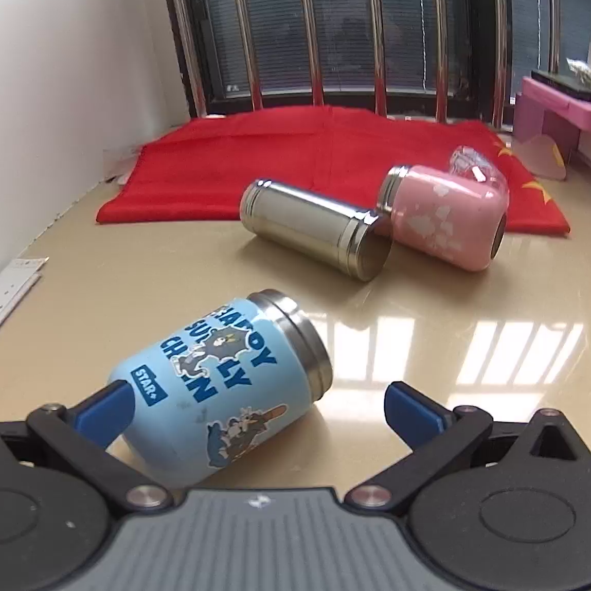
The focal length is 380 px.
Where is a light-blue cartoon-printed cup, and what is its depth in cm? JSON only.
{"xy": [218, 386], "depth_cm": 18.3}
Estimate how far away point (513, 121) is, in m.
0.632
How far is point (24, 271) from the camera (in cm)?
45.0
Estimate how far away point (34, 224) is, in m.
0.532
